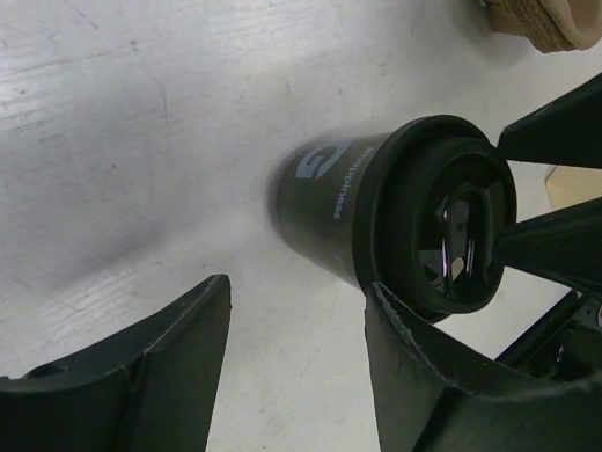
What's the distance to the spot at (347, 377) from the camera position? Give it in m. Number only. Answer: 0.304
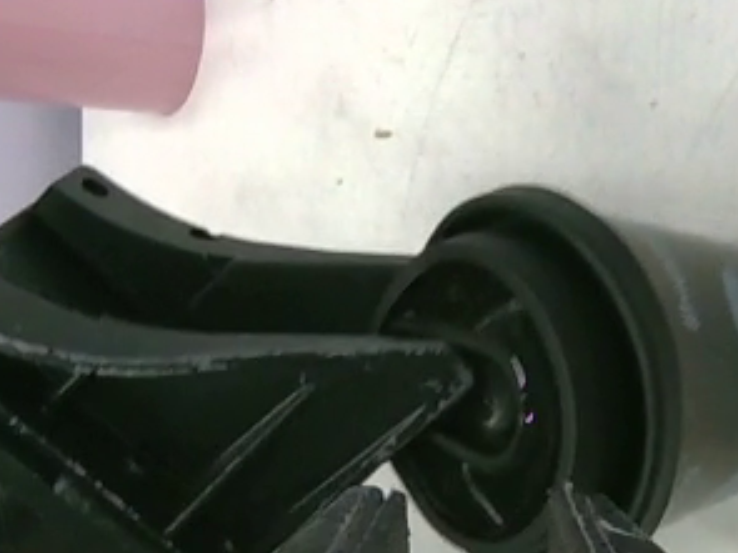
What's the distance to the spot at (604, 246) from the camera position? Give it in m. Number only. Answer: 0.193
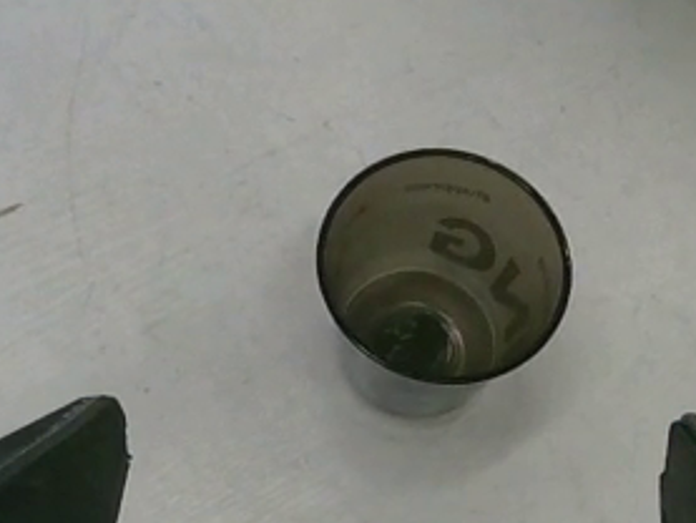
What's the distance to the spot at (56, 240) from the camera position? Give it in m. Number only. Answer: 0.436
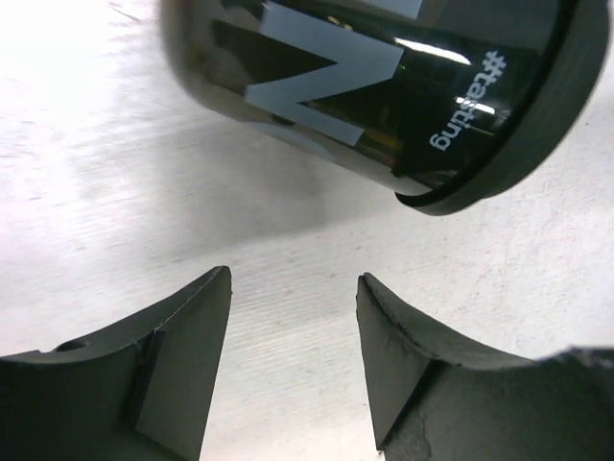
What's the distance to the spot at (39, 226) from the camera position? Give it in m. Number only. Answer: 0.158
